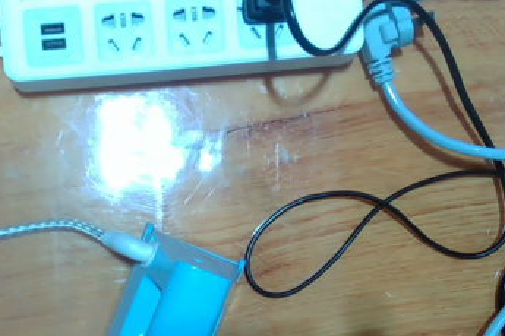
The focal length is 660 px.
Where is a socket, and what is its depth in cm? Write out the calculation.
Position in the image: (122, 18)
Opposite edges: (97, 33), (153, 29)
Apparent size = √((153 − 97)² + (33 − 29)²) = 56 px
Actual size ≈ 3.3 cm
Distance = focal length × actual size / apparent size = 660 × 3.3 / 56 = 38.9 cm
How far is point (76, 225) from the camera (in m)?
0.417
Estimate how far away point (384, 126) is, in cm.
42.3
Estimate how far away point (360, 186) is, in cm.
42.4
